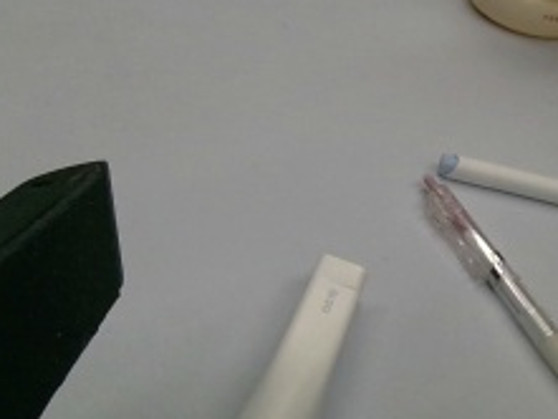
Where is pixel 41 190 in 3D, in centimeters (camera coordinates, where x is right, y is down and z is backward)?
(-3.3, -0.3, -8.0)

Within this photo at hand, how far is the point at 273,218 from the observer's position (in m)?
0.246

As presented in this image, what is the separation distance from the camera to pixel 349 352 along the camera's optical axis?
0.672ft

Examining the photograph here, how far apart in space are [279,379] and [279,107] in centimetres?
16.9

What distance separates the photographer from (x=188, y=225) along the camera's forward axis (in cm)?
23.9

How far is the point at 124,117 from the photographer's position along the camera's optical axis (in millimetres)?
285

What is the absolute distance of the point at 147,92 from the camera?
0.301 metres

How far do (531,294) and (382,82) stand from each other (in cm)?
16.0

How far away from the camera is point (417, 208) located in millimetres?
259

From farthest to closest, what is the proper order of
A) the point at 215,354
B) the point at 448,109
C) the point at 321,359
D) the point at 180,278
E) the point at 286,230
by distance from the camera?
the point at 448,109, the point at 286,230, the point at 180,278, the point at 215,354, the point at 321,359

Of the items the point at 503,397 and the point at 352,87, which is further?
the point at 352,87

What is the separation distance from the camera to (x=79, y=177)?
8.2 centimetres

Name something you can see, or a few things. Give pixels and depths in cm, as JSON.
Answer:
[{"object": "marker", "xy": [296, 372], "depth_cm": 17.5}]

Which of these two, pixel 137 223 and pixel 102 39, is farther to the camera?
pixel 102 39

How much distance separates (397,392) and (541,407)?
0.177 ft

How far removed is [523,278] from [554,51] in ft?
0.745

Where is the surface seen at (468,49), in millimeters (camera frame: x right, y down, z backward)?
(133, -113, -367)

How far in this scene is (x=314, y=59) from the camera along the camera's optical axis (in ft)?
1.116
